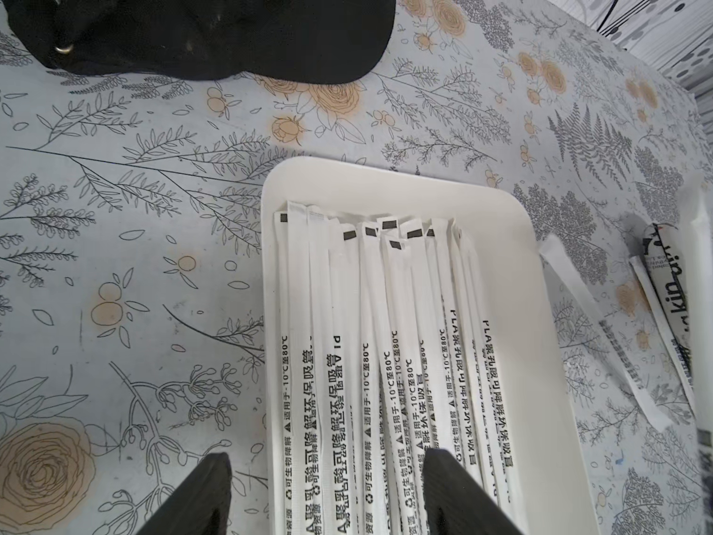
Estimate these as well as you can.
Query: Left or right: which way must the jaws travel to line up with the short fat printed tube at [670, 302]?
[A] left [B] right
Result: B
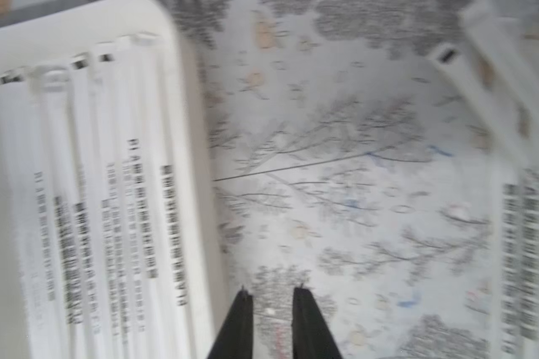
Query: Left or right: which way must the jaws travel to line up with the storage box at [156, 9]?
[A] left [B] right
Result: A
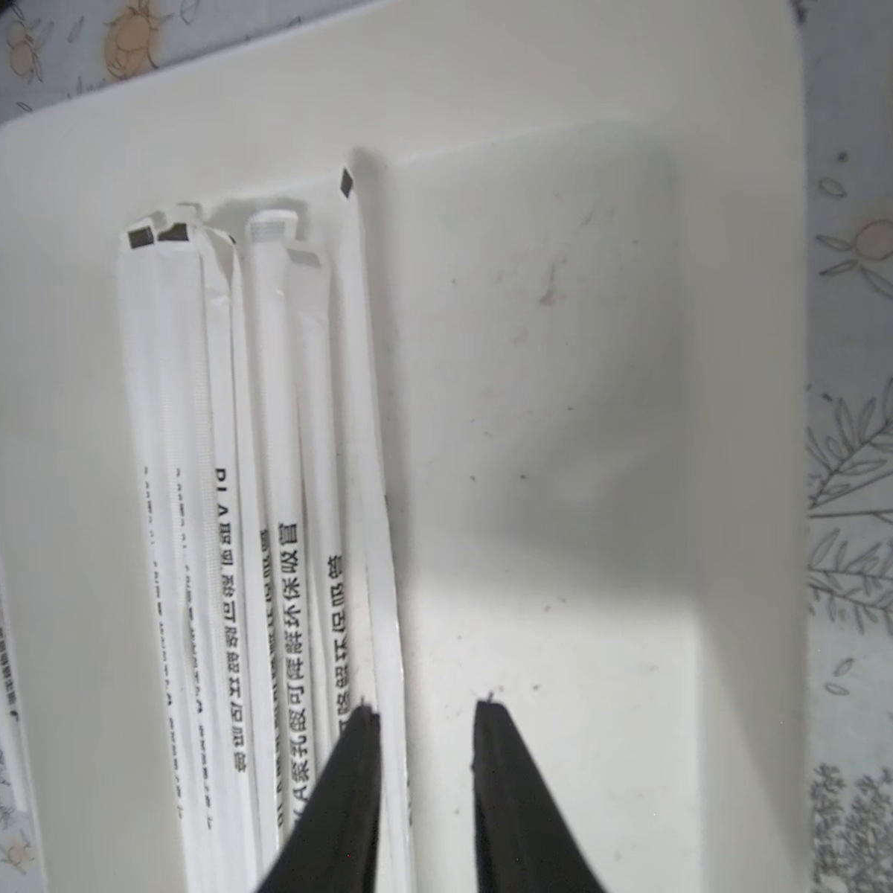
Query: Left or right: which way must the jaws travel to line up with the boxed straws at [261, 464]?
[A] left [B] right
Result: A
